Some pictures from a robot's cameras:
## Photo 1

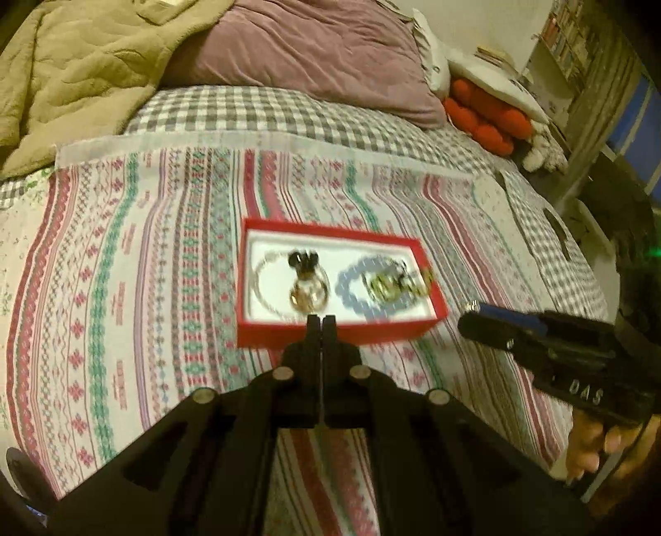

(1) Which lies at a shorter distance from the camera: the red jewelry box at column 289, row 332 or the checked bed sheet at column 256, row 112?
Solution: The red jewelry box is the nearer one.
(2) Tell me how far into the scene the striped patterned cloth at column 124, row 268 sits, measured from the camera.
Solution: It's about 7.3 inches away.
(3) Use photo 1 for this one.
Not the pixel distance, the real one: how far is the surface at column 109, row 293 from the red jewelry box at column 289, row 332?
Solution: Estimated: 6.6 inches.
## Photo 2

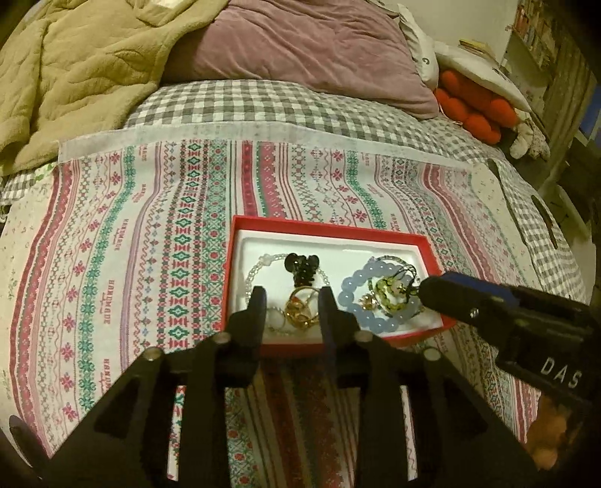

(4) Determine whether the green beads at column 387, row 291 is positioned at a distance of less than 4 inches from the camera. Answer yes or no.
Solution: No.
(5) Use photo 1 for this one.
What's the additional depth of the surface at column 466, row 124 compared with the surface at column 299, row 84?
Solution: By about 10.1 inches.
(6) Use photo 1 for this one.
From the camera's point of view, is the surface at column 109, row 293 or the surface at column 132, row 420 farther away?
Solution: The surface at column 109, row 293, I'd say.
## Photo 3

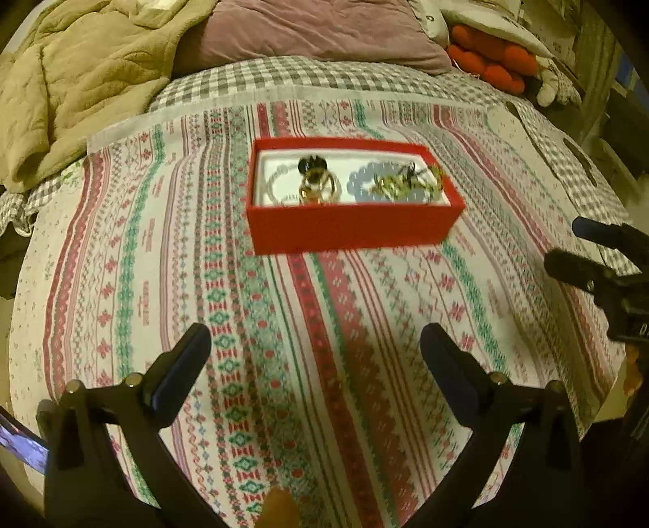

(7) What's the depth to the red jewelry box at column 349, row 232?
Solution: Estimated at 7.7 inches.
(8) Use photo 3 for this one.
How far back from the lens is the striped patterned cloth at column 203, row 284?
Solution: I'd estimate 7.2 inches.
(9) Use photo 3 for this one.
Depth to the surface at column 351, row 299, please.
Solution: About 7.5 inches from the camera.
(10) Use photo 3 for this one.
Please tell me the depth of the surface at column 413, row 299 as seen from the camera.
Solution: Close to 7.6 inches.
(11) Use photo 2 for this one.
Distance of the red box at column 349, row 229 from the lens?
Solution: About 7.2 inches.
